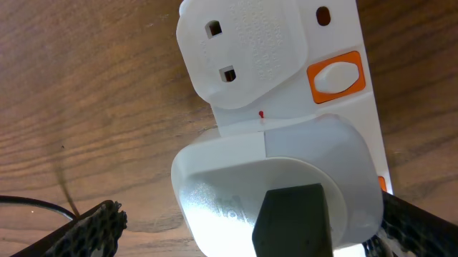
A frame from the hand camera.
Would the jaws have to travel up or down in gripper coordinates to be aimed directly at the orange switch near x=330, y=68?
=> Move the gripper up.
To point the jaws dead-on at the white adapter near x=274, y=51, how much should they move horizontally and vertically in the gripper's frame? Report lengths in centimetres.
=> You'd move 2 centimetres right and 6 centimetres up.
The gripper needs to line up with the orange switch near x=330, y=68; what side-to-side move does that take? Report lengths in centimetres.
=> 4 centimetres right, approximately.
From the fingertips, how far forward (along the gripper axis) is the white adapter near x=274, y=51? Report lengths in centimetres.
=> 2 centimetres.
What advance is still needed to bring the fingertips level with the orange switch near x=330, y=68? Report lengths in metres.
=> Around 0.02 metres forward.
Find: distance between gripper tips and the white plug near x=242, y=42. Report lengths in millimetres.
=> About 69 millimetres.
